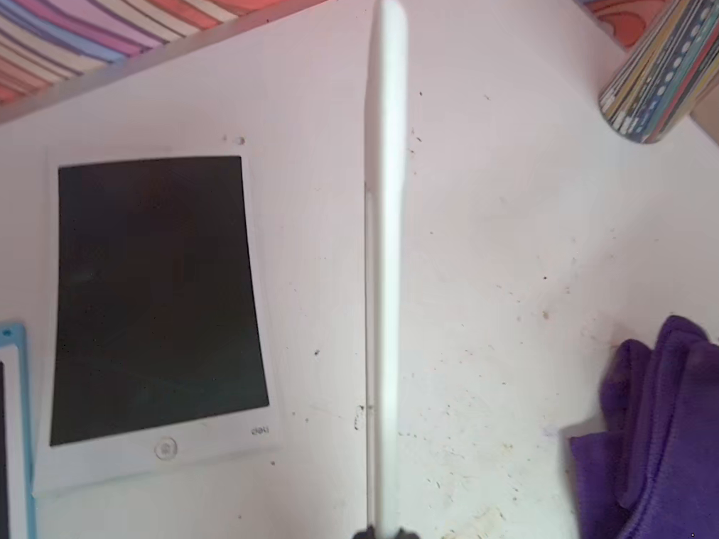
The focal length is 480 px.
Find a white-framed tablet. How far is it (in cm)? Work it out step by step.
Position in the image: (157, 374)
Edges: (144, 150), (158, 469)
Apparent size = sqrt((158 - 144)^2 + (469 - 150)^2) = 319 px
Actual size: about 23.9 cm
Distance = focal length * actual size / apparent size = 480 * 23.9 / 319 = 36.0 cm
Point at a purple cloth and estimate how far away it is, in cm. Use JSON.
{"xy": [683, 537], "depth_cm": 31.6}
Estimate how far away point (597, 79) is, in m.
0.534
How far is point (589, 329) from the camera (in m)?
0.412
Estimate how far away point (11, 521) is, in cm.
28.8
